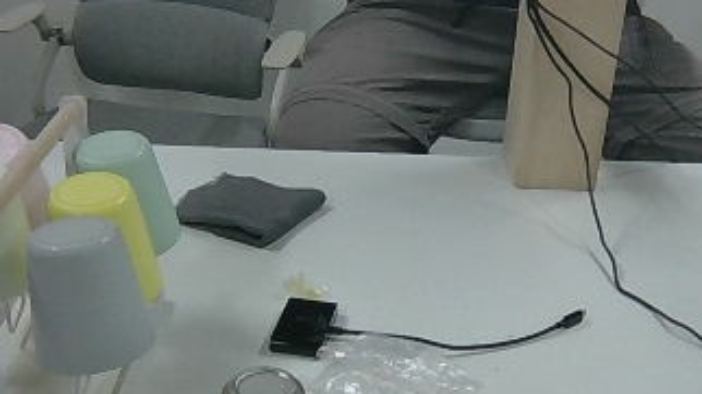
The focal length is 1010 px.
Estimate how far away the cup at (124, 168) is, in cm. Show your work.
Physical size ≈ 9.2 cm
Edges: (94, 136), (180, 226)
Apparent size = √((180 - 94)² + (226 - 136)²) = 124 px
Depth = focal length × physical size / apparent size = 1010 × 9.2 / 124 = 74.9 cm
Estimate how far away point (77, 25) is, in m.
2.08
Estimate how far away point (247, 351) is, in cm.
80.8
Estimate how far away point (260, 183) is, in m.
1.05
